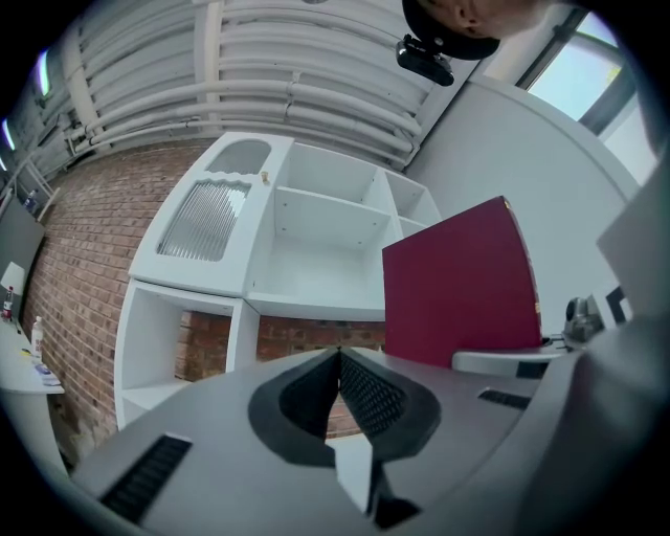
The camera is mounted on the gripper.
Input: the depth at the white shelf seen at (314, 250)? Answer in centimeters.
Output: About 64.6 cm
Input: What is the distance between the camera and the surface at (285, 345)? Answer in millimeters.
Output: About 525 mm
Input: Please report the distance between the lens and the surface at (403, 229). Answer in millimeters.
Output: About 571 mm
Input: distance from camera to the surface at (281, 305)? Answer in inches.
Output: About 12.4 in
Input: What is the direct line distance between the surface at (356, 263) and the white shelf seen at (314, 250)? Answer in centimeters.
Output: About 18.8 cm
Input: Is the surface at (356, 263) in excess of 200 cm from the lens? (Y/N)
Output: N
